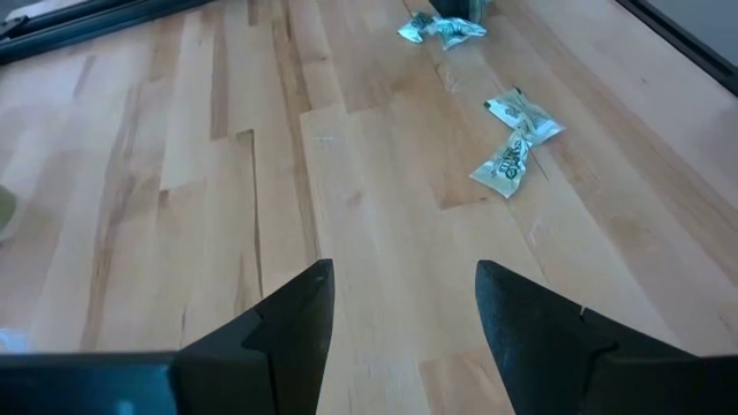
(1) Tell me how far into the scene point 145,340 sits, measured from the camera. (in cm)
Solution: About 24.5 centimeters.
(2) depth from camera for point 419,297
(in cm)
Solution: About 22.9 centimeters.
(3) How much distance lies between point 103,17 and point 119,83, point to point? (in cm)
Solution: About 14.8 centimeters.
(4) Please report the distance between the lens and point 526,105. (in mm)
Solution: About 293 millimeters.
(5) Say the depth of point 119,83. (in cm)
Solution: About 42.8 centimeters.
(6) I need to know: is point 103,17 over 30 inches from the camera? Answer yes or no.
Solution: No.
